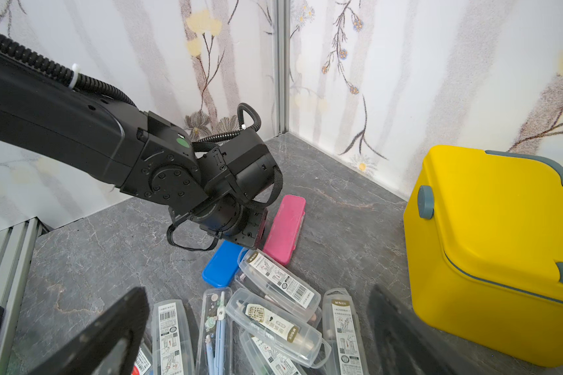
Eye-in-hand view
Would the gripper still be short of the yellow lidded box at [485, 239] after advancing 56 mm in the direction it points? Return a boolean. True
Which way is the yellow lidded box from the gripper, left or right? It's right for the yellow lidded box.
